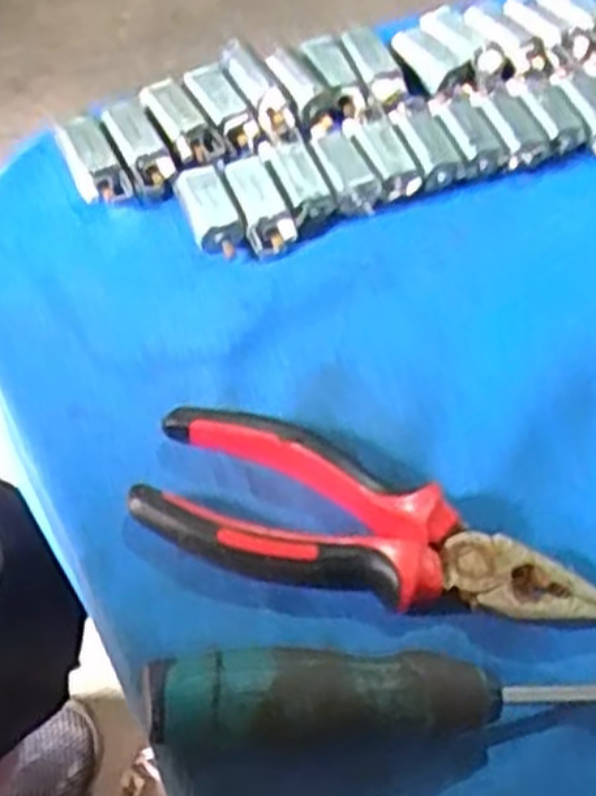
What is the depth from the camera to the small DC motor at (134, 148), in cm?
43.1
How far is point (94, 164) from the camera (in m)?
0.42
